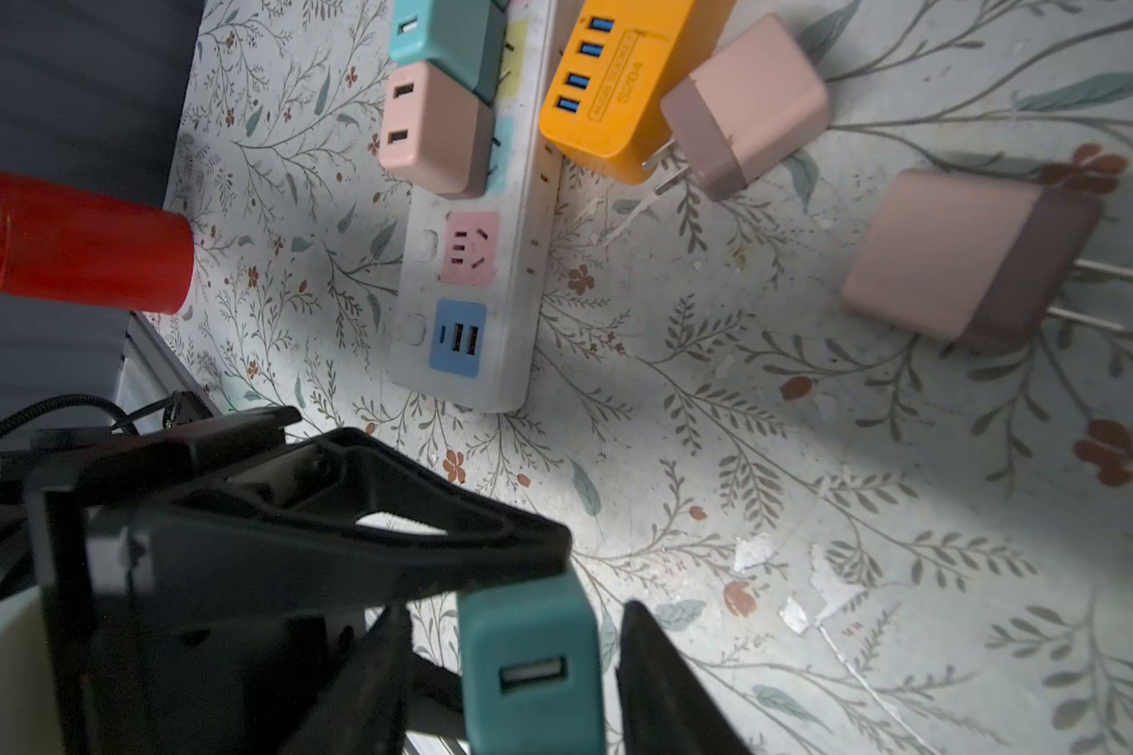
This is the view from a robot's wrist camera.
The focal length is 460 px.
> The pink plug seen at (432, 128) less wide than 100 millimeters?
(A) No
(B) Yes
B
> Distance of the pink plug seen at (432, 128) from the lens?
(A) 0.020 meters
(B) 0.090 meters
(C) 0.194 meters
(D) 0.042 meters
C
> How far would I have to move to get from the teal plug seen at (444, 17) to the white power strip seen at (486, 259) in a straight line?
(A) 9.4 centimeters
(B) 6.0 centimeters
A
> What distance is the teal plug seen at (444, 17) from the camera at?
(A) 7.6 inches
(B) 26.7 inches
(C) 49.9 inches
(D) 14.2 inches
A
